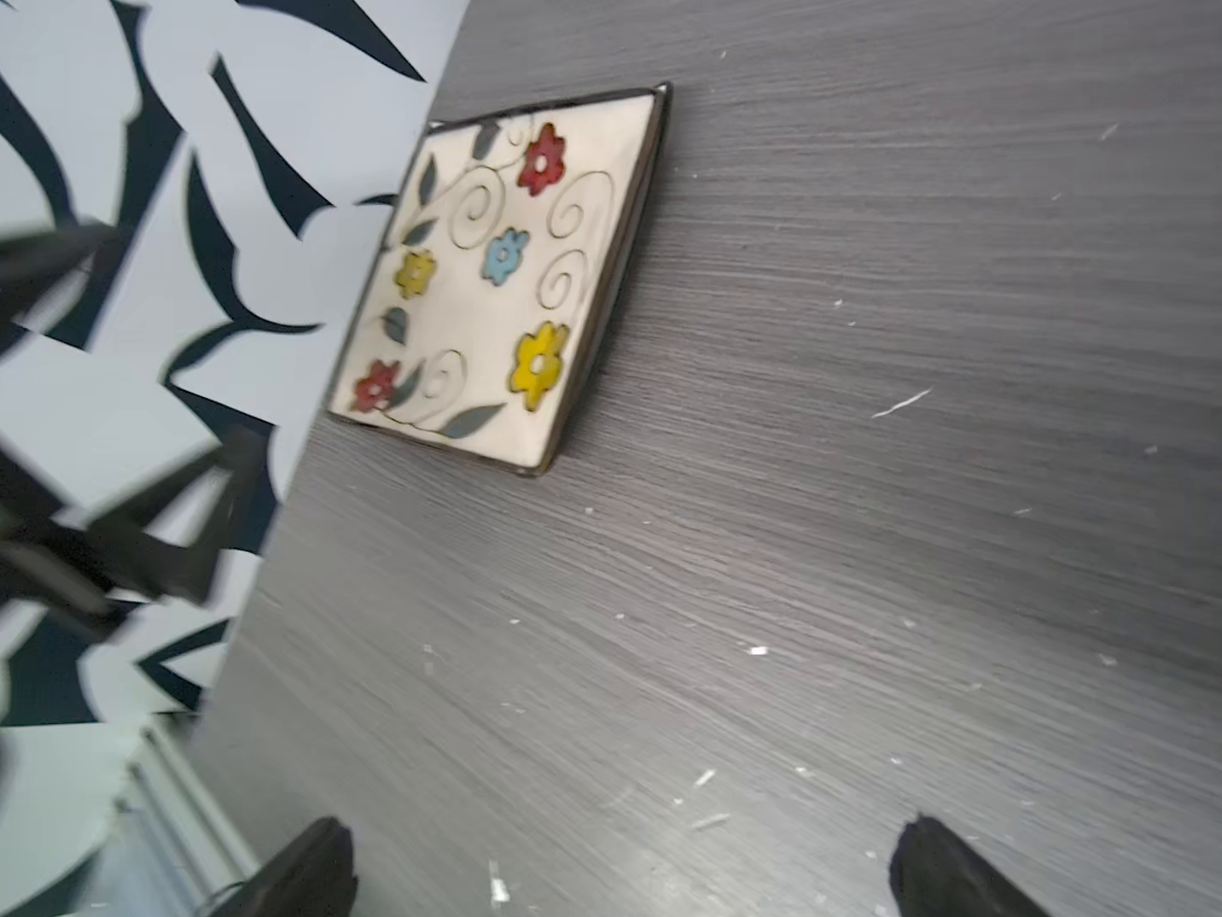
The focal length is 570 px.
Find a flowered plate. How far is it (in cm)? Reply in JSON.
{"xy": [474, 339], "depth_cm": 35.4}
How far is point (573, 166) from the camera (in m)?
0.34
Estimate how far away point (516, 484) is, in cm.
34.5
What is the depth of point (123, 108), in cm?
38.4
